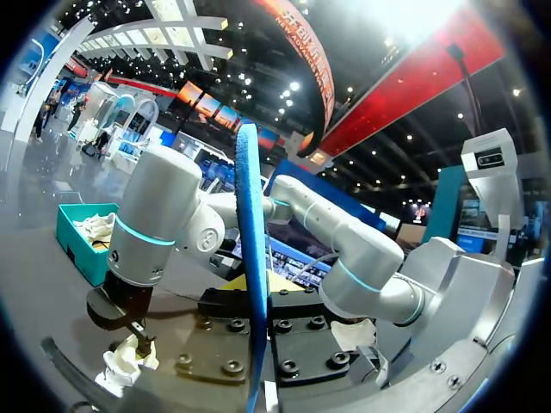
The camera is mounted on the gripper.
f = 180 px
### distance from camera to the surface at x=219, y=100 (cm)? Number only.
638

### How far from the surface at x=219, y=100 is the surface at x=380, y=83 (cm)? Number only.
598

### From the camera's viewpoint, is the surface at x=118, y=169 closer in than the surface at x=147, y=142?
yes

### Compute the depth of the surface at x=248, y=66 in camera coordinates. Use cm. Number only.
460

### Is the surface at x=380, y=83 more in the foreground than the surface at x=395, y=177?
yes

